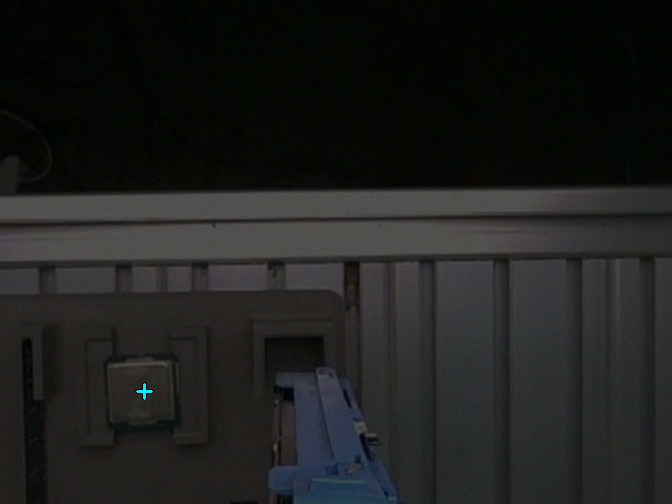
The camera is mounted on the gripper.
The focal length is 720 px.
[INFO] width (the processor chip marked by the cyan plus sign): 0.036 meters
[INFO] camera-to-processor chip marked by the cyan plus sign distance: 0.359 meters
